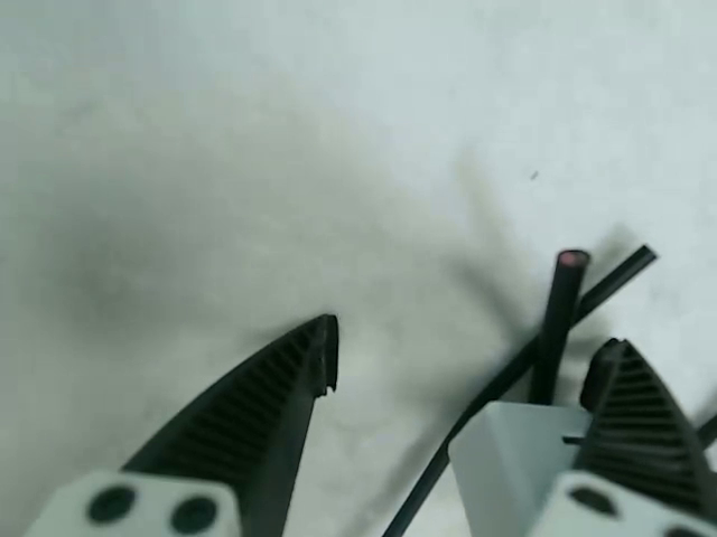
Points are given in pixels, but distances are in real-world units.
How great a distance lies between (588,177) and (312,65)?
64 millimetres

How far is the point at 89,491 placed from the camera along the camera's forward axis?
70 mm

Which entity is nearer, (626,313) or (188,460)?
(188,460)

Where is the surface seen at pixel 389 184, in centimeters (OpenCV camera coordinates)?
(0.4, -1.9, 11.3)

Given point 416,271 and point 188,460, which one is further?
point 416,271

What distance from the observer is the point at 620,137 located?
108mm

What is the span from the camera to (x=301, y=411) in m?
0.11

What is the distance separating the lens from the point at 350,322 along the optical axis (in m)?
0.13

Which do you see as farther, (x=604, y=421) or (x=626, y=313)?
(x=626, y=313)

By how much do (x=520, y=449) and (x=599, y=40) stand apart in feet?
0.27

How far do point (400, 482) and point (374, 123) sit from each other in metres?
0.10

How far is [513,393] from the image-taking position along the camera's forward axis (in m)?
0.13

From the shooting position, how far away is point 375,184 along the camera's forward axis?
0.11 metres

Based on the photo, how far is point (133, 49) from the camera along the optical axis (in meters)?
0.10

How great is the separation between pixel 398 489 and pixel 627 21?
131 mm

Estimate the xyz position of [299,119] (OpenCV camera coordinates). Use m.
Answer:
(-0.015, -0.032, 0.108)

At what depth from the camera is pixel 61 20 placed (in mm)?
101
